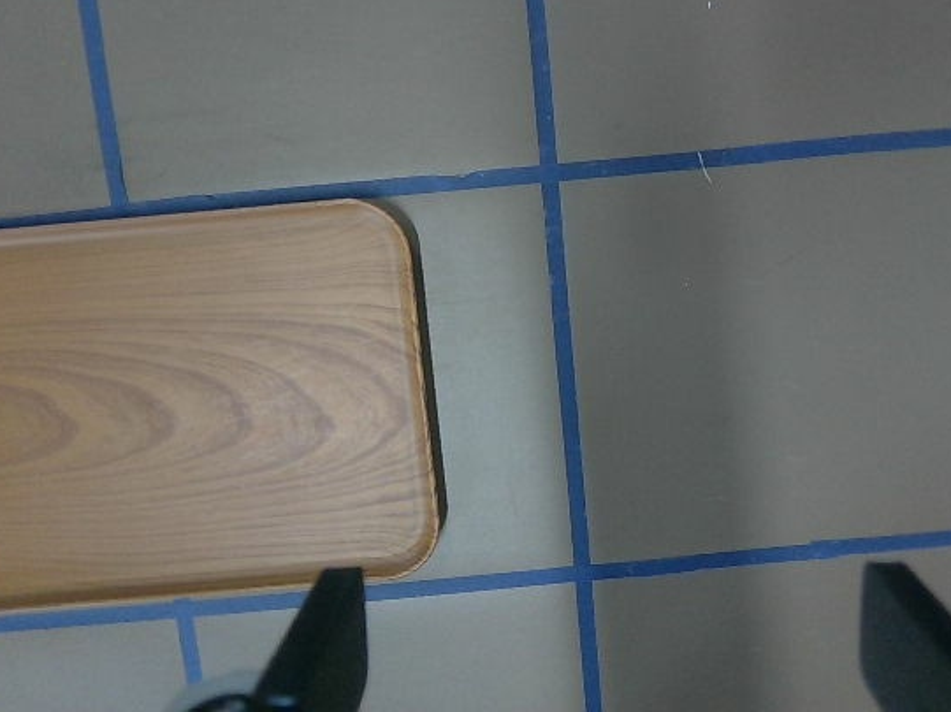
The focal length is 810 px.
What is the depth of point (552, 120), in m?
0.457
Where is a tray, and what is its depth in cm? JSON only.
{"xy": [188, 396], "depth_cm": 47.3}
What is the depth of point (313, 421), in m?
0.476
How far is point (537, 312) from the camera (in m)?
0.471
